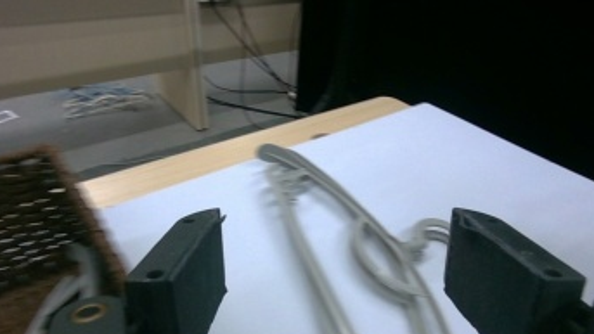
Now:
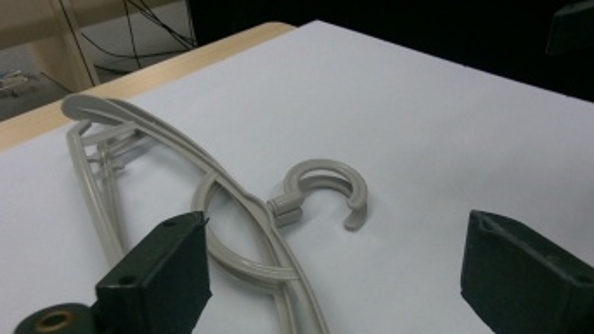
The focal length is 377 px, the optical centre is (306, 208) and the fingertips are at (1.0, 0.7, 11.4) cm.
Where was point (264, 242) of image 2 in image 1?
[398, 267]
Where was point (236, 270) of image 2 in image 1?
[380, 283]
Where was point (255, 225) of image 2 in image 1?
[391, 255]
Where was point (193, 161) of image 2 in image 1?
[345, 203]
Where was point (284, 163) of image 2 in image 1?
[409, 216]
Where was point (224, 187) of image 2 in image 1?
[371, 227]
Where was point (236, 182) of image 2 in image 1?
[381, 225]
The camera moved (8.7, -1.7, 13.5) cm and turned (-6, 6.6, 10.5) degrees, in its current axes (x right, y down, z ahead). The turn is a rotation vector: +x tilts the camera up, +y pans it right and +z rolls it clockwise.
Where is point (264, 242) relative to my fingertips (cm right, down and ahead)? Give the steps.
In image 1: (398, 267)
Lens distortion: small
Without the rotation = (398, 267) rotated by (6, -6.6, -10.5) degrees = (358, 213)
Disparity in x = 358 - 264 = 94 px
Pixels from centre = 358 - 306 = 52 px
Depth = (focal length * move right - pixels from centre * move ahead) / disparity = (377 * 8.7 - 52 * 13.5) / 94 = (3279.9 - 702) / 94 = 2577.9 / 94 = 27.4 cm
Right of the camera = (x - centre x) * depth / focal length = (264 - 306) * 27.4 / 377 = -3.1 cm
Down from the camera = (y - centre y) * depth / focal length = (242 - 208) * 27.4 / 377 = 2.5 cm
From the fingertips = (right, down, depth) - fingertips = (-3.1, 2.5, 27.4) - (1.0, 0.7, 11.4) = (-4.1, 1.8, 16.0) cm
If I closed now, would that point be between the fingertips? no
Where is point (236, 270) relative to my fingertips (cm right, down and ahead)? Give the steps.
In image 1: (380, 283)
Lens distortion: small
Without the rotation = (380, 283) rotated by (6, -6.6, -10.5) degrees = (344, 232)
Disparity in x = 344 - 236 = 108 px
Pixels from centre = 344 - 306 = 38 px
Depth = (focal length * move right - pixels from centre * move ahead) / disparity = (377 * 8.7 - 38 * 13.5) / 108 = (3279.9 - 513) / 108 = 2766.9 / 108 = 25.6 cm
Right of the camera = (x - centre x) * depth / focal length = (236 - 306) * 25.6 / 377 = -4.8 cm
Down from the camera = (y - centre y) * depth / focal length = (270 - 208) * 25.6 / 377 = 4.2 cm
From the fingertips = (right, down, depth) - fingertips = (-4.8, 4.2, 25.6) - (1.0, 0.7, 11.4) = (-5.8, 3.5, 14.2) cm
If I closed now, would that point be between the fingertips? no
